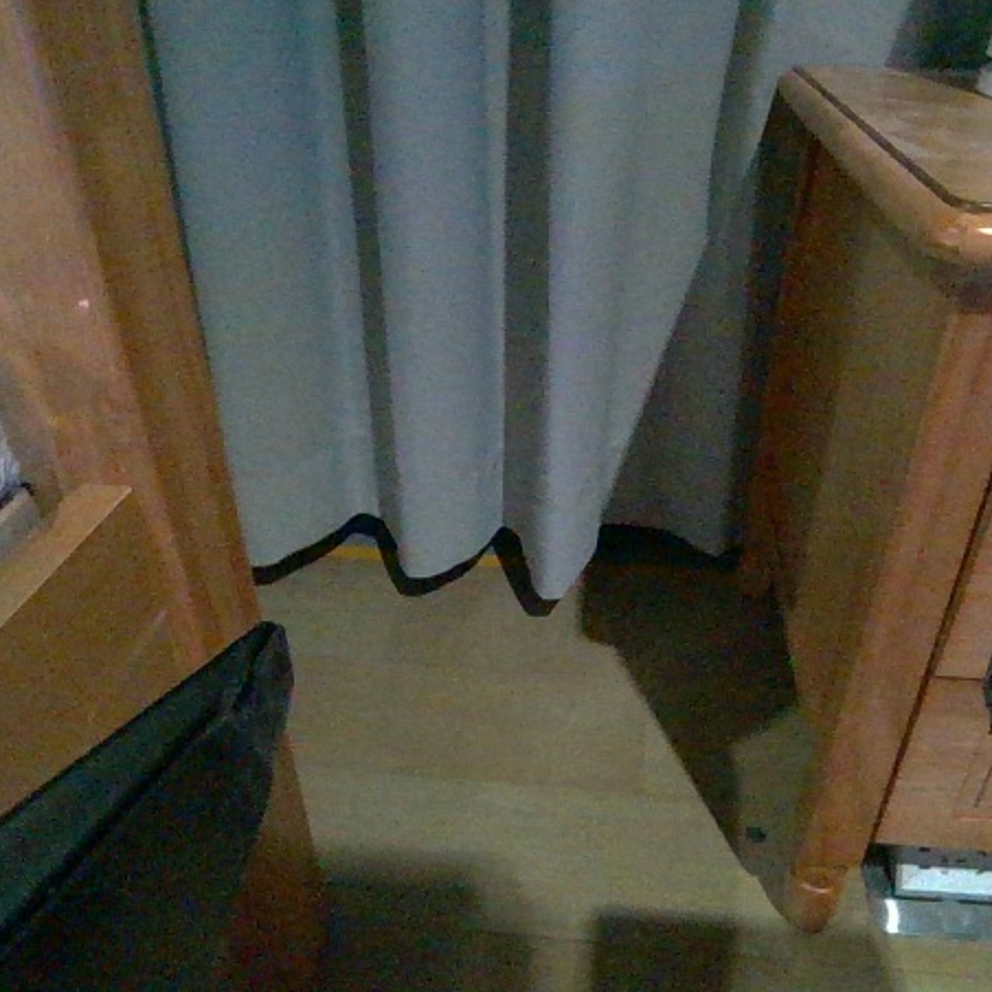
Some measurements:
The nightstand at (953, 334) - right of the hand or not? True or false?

True.

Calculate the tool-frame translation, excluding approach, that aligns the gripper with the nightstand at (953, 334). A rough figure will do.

Move 0.15 m to the right and 0.06 m down.

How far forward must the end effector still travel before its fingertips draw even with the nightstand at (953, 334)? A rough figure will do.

The nightstand at (953, 334): 0.26 m.

